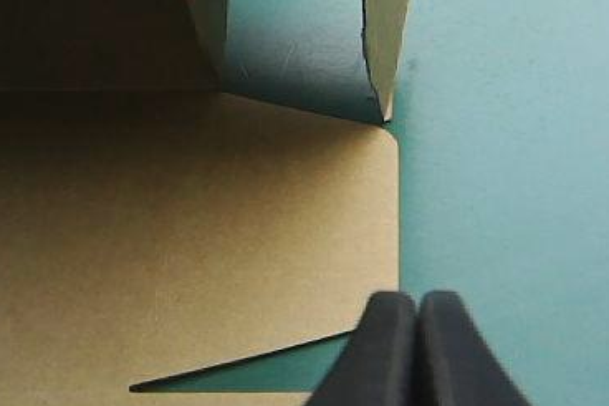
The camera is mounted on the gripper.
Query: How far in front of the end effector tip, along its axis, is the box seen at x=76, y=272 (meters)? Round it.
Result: 0.19
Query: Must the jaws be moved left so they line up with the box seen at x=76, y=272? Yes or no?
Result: yes
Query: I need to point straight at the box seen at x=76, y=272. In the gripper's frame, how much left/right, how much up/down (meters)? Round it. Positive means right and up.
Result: (-0.14, -0.10)
